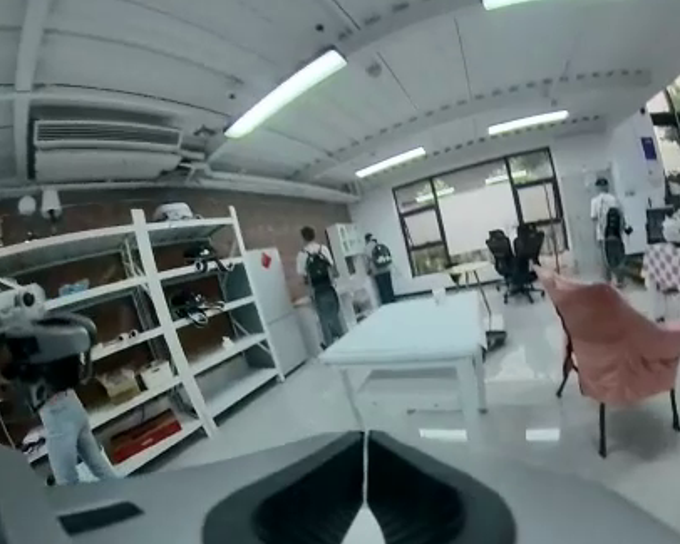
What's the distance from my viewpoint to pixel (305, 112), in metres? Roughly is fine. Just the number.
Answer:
2.6
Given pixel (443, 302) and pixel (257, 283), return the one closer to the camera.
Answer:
pixel (443, 302)
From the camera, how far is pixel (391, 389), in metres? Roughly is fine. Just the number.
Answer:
0.9
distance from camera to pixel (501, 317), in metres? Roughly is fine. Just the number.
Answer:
2.6
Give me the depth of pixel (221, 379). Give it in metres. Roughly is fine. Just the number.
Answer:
2.5
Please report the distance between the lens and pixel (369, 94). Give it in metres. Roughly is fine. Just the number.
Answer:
2.4
